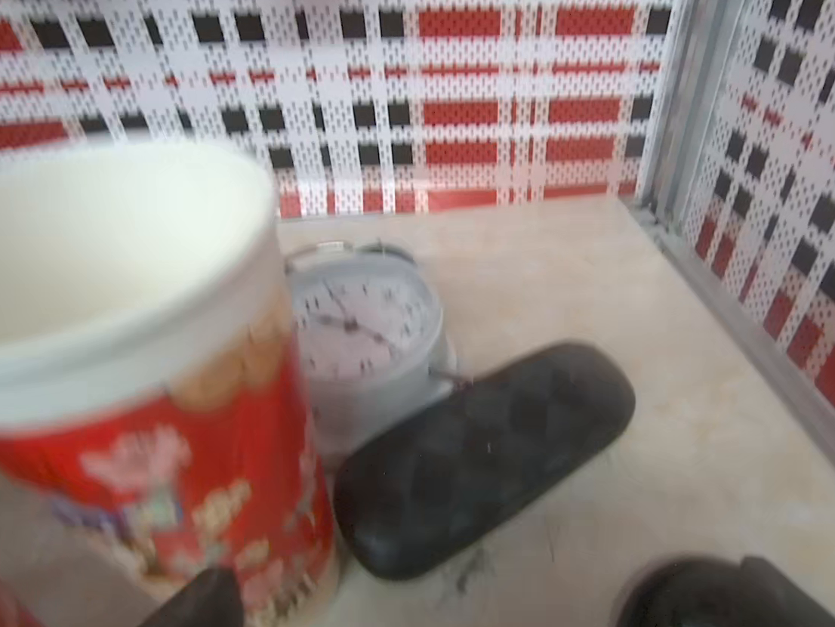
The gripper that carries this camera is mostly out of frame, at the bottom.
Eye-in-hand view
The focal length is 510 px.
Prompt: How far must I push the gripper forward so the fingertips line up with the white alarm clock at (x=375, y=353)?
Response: It's 16.6 cm.

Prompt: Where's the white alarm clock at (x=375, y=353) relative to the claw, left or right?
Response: For the white alarm clock at (x=375, y=353), it's left.

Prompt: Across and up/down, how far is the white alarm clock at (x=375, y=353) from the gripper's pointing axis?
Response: Move 5.5 cm to the left and 4.5 cm down.

